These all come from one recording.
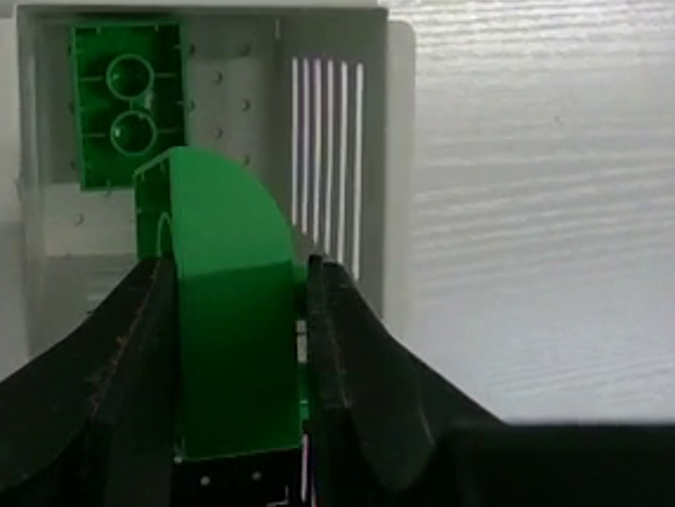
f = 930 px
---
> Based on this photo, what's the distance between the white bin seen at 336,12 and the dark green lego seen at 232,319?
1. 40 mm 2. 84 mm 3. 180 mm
2
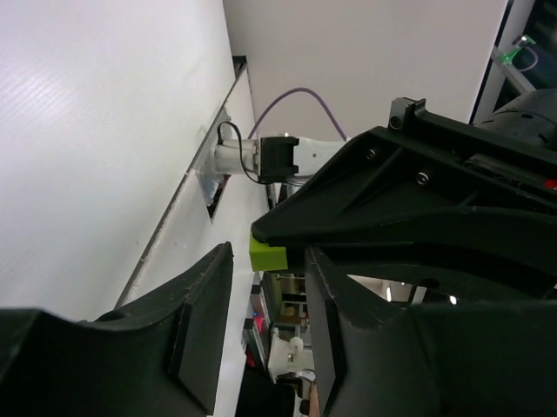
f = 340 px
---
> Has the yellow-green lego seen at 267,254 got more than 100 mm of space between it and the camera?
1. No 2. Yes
2
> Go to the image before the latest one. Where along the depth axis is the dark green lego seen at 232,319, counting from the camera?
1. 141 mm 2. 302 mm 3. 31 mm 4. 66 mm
1
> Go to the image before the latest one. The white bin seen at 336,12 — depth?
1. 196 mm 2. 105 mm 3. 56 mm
1
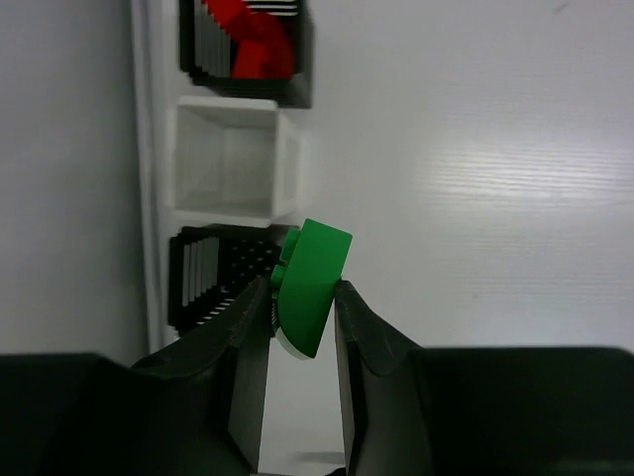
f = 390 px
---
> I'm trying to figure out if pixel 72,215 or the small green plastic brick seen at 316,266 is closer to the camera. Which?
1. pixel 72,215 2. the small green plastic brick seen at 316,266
2
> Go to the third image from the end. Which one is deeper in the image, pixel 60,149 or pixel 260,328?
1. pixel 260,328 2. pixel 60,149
2
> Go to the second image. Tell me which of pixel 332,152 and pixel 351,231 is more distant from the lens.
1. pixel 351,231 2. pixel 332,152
2
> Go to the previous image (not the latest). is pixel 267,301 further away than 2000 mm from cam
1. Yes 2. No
2
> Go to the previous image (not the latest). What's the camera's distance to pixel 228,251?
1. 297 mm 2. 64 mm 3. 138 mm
3
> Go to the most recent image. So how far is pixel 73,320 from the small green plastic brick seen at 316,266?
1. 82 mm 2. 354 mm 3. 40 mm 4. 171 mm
2
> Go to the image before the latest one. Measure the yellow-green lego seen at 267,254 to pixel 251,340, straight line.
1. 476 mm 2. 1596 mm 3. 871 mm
3
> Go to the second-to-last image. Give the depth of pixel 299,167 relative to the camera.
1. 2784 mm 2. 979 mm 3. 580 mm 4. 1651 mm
3
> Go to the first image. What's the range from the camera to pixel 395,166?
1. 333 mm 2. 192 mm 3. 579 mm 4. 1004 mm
2
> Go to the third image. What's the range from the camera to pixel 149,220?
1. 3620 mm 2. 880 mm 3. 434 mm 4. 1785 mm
3
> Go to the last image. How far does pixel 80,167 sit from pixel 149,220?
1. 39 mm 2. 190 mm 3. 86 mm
3
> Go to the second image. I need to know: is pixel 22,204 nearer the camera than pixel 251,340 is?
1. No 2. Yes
2
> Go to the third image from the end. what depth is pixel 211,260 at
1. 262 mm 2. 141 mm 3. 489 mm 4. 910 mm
2
